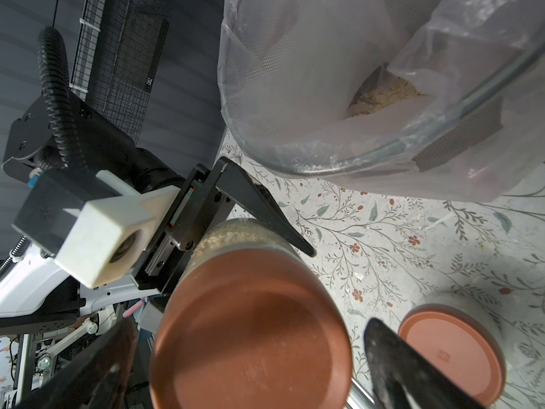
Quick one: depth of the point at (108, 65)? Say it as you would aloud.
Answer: Forty-nine centimetres
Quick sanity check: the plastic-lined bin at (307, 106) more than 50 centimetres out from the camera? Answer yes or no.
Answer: No
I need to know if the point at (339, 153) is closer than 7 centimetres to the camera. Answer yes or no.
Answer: No
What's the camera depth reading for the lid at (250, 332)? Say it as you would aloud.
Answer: Nine centimetres
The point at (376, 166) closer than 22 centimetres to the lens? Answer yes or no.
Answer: Yes
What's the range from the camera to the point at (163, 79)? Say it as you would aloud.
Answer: Fifty-nine centimetres
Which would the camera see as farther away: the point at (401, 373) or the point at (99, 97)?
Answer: The point at (99, 97)
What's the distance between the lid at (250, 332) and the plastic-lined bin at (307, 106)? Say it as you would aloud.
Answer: Thirty centimetres
